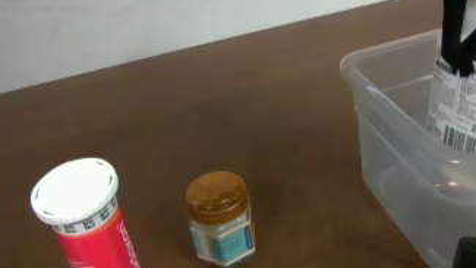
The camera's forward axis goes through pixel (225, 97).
Please determine the vector pointing from the gripper's fingertips to the small amber jar, with components in centimetres along the camera axes (x right, y down, z forward).
=> (-0.3, 2.4, 19.9)
